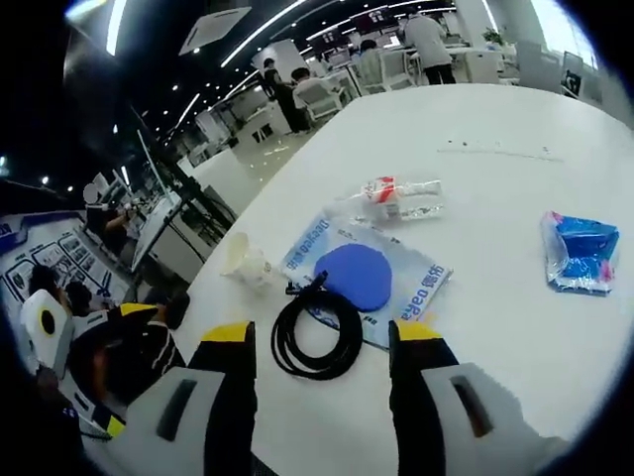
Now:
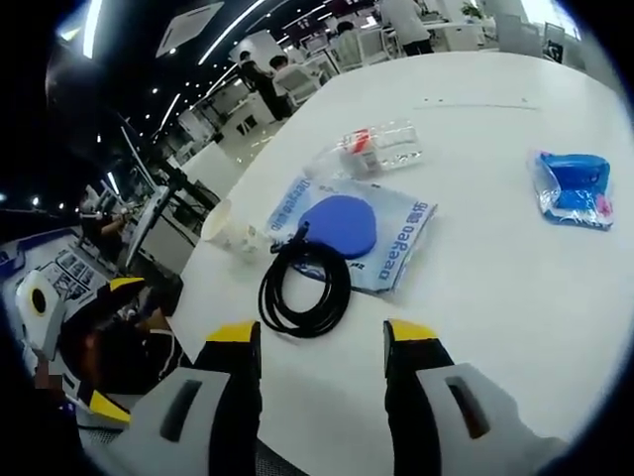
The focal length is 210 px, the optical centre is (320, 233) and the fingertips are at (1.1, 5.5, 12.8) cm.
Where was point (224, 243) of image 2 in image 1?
[239, 278]
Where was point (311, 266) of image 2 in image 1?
[325, 313]
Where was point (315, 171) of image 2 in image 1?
[335, 212]
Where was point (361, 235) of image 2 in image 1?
[376, 290]
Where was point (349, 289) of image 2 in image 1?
[361, 341]
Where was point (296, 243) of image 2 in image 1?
[313, 291]
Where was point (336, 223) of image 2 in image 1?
[353, 274]
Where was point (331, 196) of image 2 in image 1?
[350, 244]
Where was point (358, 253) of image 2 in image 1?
[371, 308]
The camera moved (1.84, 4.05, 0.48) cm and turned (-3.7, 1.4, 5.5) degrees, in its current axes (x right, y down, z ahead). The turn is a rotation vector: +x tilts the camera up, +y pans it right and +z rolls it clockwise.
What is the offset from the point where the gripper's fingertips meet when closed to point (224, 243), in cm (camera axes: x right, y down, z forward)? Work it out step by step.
Match in image 1: (239, 278)
Lens distortion: too large to triangulate
Estimated depth ≈ 24.8 cm
Right of the camera ≈ -12.2 cm
Down from the camera ≈ 1.3 cm
Offset = (right, down, depth) − fingertips = (-12.2, 1.3, 24.8) − (1.1, 5.5, 12.8) = (-13.3, -4.2, 12.0) cm
Between the fingers? no
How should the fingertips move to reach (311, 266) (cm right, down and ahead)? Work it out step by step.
Match in image 1: (325, 313)
Lens distortion: too large to triangulate
Estimated depth ≈ 22.7 cm
Right of the camera = (x − centre x) × depth ÷ focal length = (311 − 320) × 22.7 ÷ 210 = -1.0 cm
Down from the camera = (y − centre y) × depth ÷ focal length = (266 − 233) × 22.7 ÷ 210 = 3.6 cm
Offset = (right, down, depth) − fingertips = (-1.0, 3.6, 22.7) − (1.1, 5.5, 12.8) = (-2.1, -1.9, 9.9) cm
Between the fingers? no
